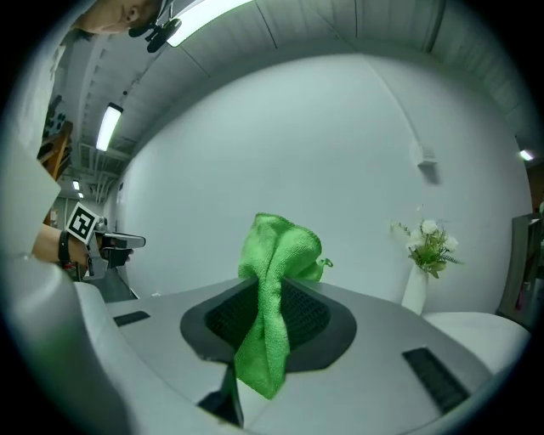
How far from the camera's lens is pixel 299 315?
0.074m

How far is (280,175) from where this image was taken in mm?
511

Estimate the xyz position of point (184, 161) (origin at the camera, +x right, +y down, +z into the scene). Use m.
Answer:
(-0.622, -0.391, 0.766)

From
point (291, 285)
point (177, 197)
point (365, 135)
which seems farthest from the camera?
point (177, 197)

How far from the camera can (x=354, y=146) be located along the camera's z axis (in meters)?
0.413

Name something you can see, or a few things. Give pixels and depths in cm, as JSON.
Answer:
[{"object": "green cloth", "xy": [277, 255], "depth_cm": 11.3}]

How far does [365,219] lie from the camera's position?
392mm

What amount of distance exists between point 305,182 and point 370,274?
42.0 cm

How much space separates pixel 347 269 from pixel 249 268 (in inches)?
17.03

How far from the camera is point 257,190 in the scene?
541mm

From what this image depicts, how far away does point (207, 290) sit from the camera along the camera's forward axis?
59.0 centimetres

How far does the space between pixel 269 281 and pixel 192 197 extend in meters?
0.768

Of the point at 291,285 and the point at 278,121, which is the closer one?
the point at 291,285

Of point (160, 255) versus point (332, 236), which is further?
point (160, 255)

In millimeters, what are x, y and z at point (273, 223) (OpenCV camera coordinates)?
(2, 8, 131)

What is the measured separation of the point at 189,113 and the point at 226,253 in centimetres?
125.6

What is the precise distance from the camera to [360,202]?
0.400 meters

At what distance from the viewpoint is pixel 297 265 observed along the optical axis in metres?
0.111
